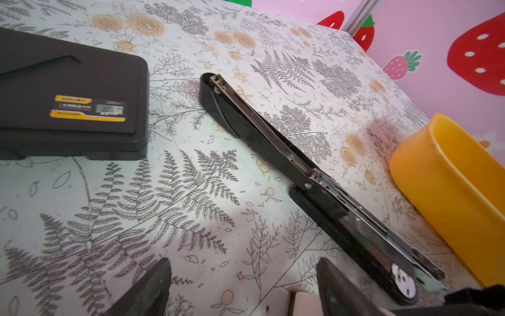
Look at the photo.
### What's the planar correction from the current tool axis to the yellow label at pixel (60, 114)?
11 cm to the left, 7 cm up

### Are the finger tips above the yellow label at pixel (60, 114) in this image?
No

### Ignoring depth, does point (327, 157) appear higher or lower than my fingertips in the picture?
Higher

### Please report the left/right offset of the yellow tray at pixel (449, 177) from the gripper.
24 cm to the right

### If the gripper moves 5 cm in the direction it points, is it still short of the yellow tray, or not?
Yes

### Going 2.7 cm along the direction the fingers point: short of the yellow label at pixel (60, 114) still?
Yes

